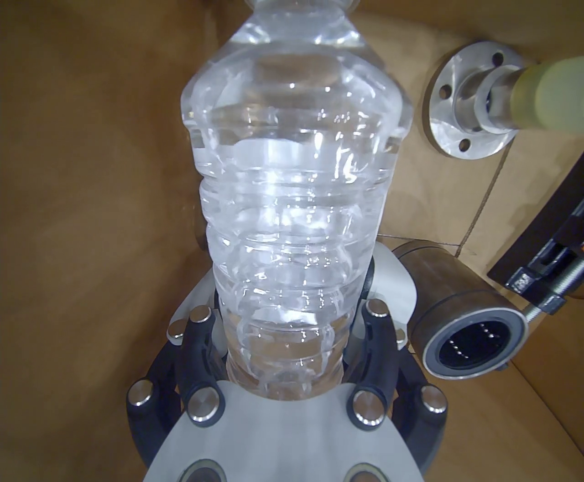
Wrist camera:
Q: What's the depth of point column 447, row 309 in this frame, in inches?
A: 4.3 in
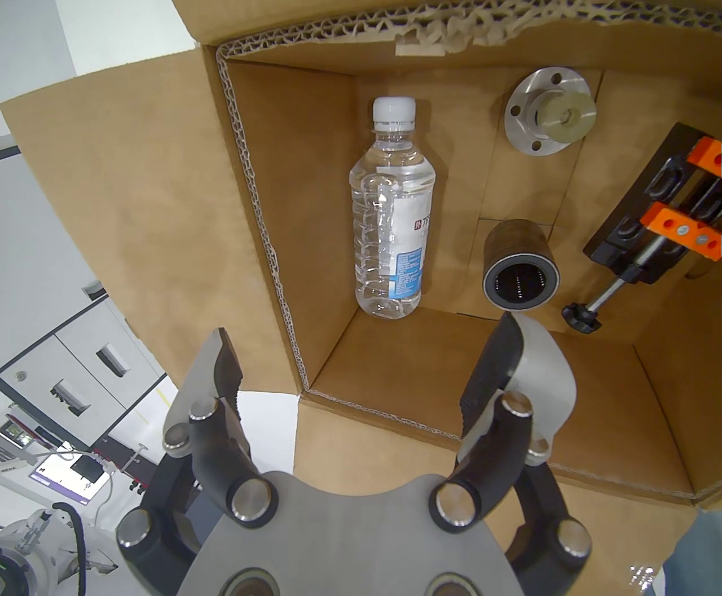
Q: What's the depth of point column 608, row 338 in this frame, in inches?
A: 10.3 in
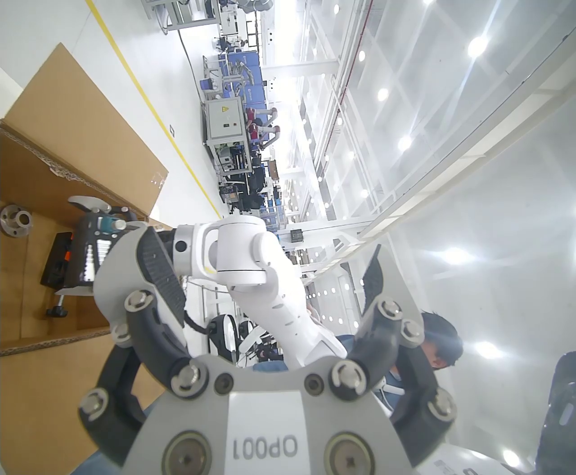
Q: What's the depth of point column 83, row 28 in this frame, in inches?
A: 42.4 in
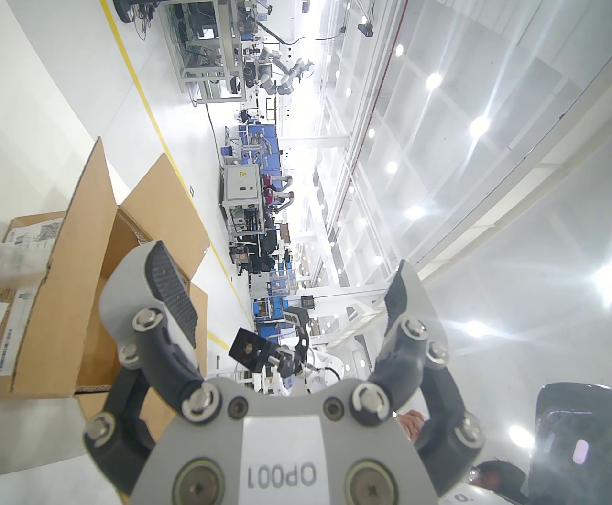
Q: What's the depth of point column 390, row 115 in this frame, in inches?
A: 195.6 in
